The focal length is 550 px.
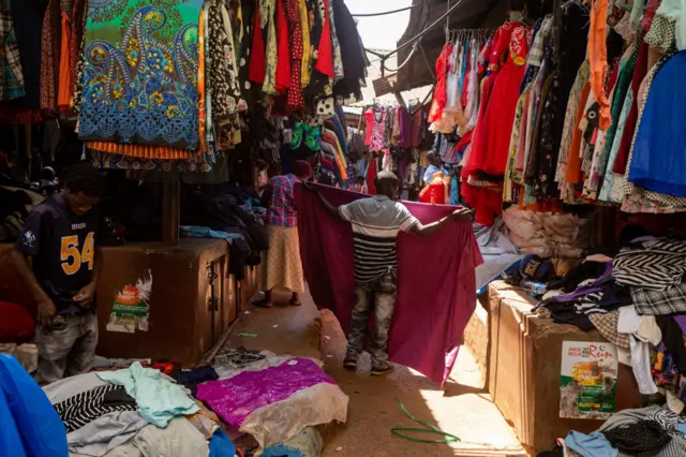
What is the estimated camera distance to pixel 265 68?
390cm

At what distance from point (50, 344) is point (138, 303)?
0.99 m

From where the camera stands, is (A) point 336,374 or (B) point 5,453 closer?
(B) point 5,453

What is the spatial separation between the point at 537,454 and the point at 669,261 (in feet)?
4.97

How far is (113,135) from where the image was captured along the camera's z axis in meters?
3.23

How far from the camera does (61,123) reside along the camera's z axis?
5867mm

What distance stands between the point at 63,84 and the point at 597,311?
148 inches

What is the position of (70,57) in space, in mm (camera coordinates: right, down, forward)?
(-1746, -1094, 3545)

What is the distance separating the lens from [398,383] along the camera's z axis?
5.37 metres

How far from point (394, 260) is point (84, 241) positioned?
9.40 feet

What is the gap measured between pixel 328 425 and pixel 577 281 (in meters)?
2.16

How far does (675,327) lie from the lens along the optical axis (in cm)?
324

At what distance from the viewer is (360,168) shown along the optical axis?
16.8m

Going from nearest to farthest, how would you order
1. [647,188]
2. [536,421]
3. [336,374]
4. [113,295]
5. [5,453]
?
[5,453], [647,188], [536,421], [113,295], [336,374]

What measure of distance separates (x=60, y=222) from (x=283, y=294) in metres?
4.83

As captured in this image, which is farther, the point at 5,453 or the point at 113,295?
the point at 113,295

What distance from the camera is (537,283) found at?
15.6 feet

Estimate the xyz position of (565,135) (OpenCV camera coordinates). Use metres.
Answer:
(1.58, -0.66, 3.93)

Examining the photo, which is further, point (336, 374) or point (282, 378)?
point (336, 374)

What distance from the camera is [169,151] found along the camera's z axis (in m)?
3.34

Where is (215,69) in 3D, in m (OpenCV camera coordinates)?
(-0.77, -0.96, 3.34)

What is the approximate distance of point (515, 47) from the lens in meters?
4.90

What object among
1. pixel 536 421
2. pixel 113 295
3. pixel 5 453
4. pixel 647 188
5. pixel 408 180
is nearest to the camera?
pixel 5 453
